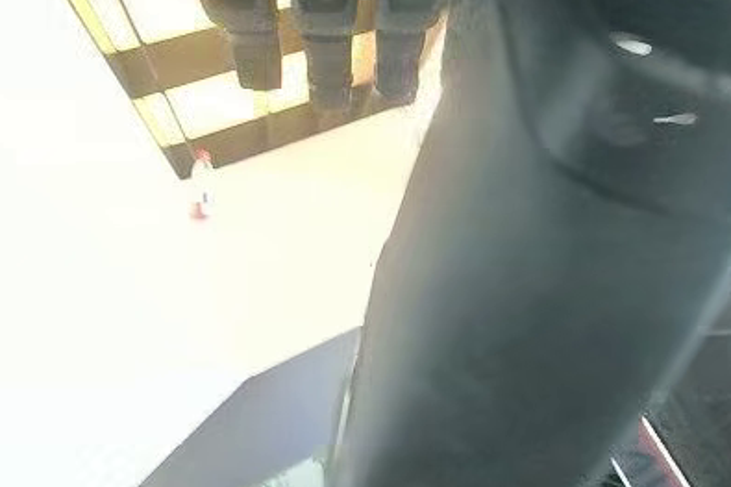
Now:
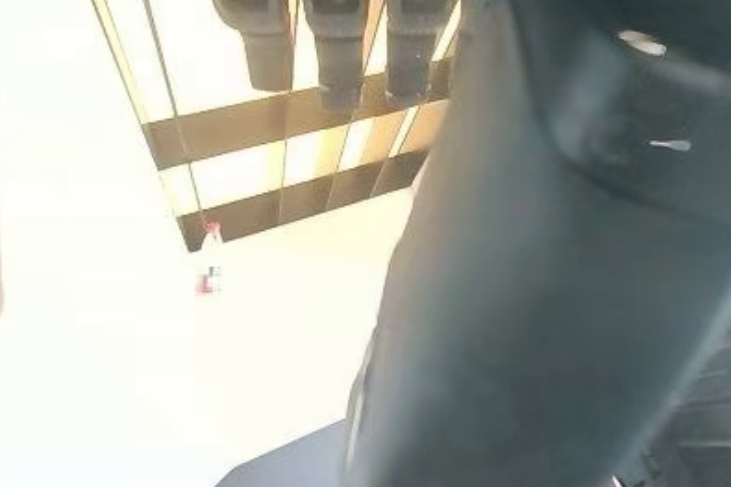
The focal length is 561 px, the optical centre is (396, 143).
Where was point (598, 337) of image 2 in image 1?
on the gripper
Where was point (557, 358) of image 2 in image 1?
on the gripper
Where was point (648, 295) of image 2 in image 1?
on the gripper
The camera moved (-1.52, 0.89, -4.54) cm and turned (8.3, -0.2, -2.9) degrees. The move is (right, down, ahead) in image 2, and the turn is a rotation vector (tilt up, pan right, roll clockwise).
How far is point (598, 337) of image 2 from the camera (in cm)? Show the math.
In image 1: it moves with the camera, so can't triangulate
Depth by eye ≈ 6.5 cm
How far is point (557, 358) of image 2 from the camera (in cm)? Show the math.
In image 1: it moves with the camera, so can't triangulate
Depth by eye ≈ 6.7 cm
